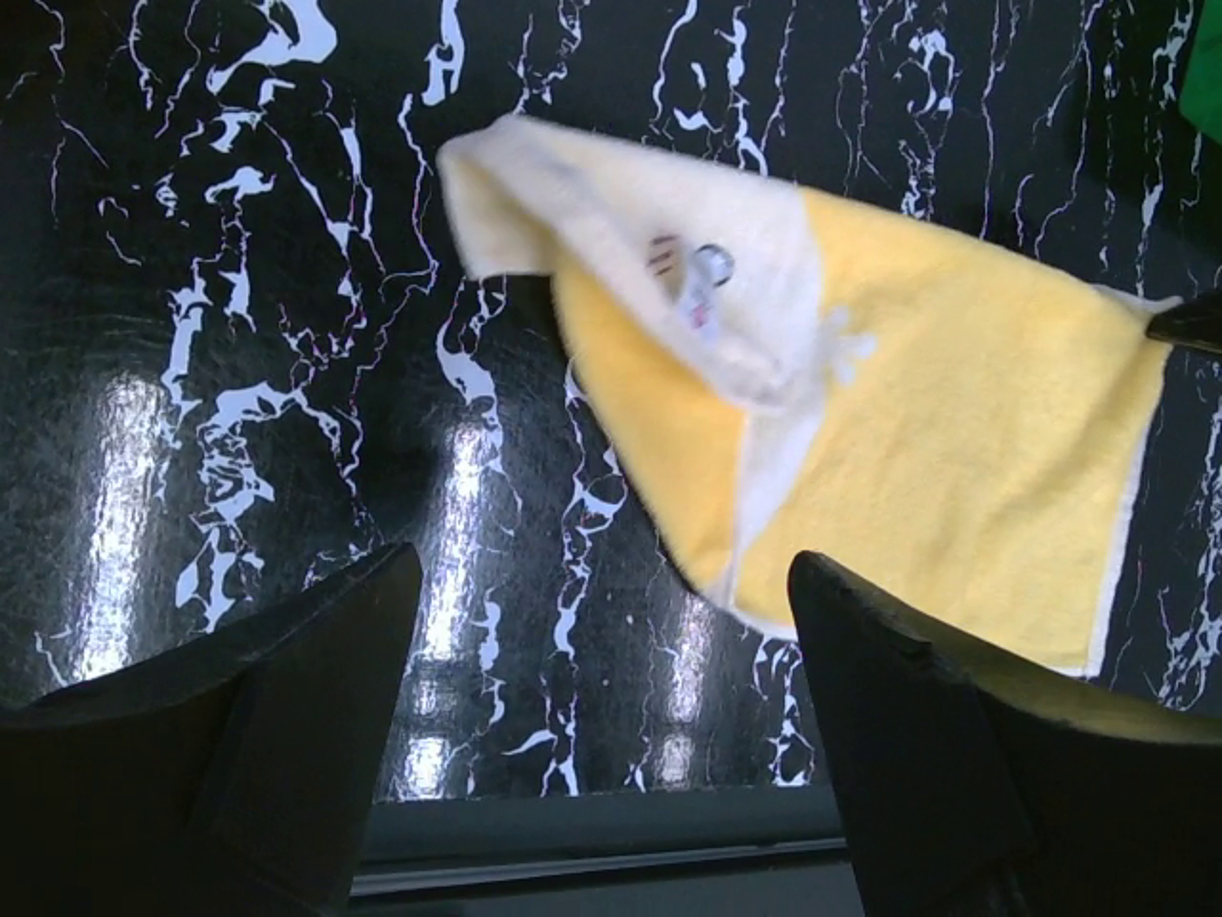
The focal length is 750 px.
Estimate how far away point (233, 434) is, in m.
0.27
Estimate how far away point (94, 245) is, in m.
0.24
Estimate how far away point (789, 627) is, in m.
0.37
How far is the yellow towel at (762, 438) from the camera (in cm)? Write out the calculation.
Actual span ≈ 19.8 cm
Edges: (721, 605), (824, 193)
Span in the image = √((824 - 721)² + (605 - 193)²) = 425 px
Depth = focal length × actual span / span in the image = 750 × 19.8 / 425 = 34.9 cm
